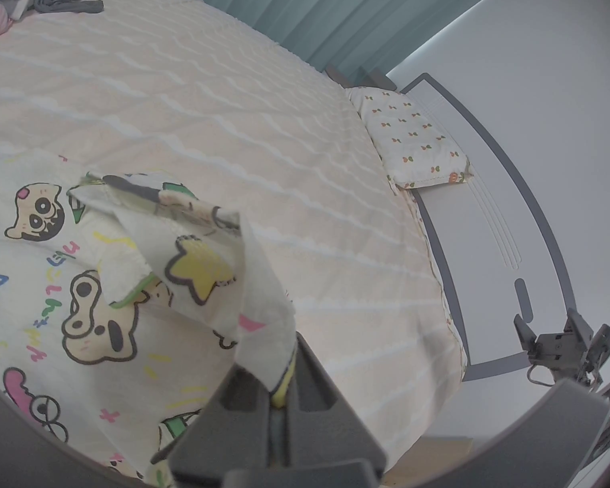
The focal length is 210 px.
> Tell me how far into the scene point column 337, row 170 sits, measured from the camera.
It's roughly 438 mm from the lens.
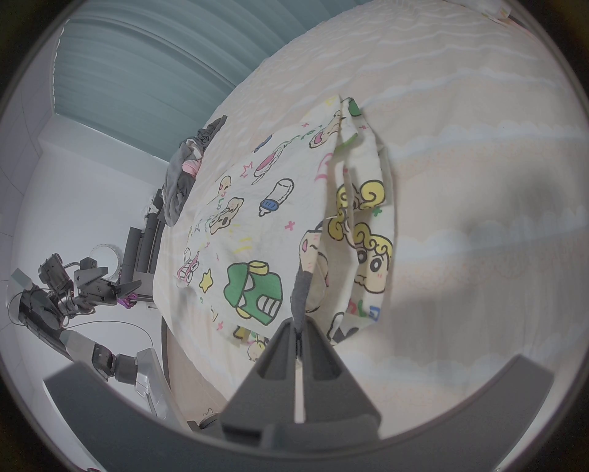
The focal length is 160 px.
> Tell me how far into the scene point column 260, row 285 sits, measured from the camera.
It's roughly 95 mm from the lens.
